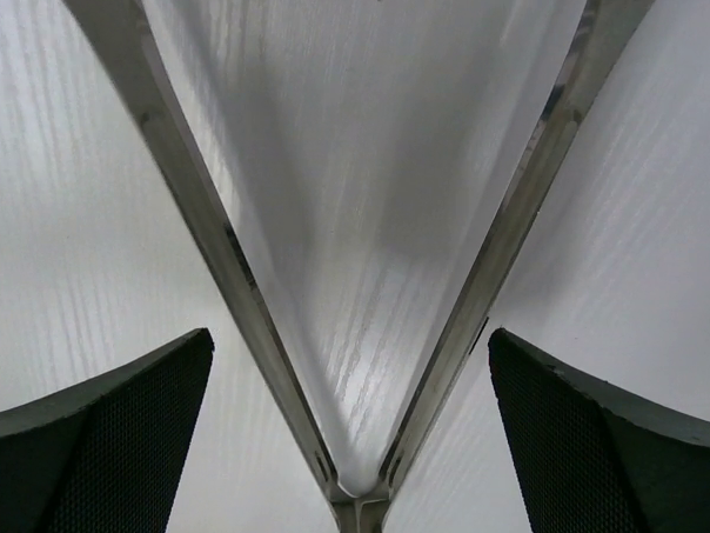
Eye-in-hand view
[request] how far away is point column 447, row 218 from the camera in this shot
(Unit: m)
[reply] 0.135 m
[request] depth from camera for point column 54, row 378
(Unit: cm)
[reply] 18.3 cm
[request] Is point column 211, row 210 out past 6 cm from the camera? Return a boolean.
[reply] true
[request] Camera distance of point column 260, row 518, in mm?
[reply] 228 mm
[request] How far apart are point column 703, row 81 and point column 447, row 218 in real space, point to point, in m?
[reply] 0.070 m
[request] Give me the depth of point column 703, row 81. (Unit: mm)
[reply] 112 mm
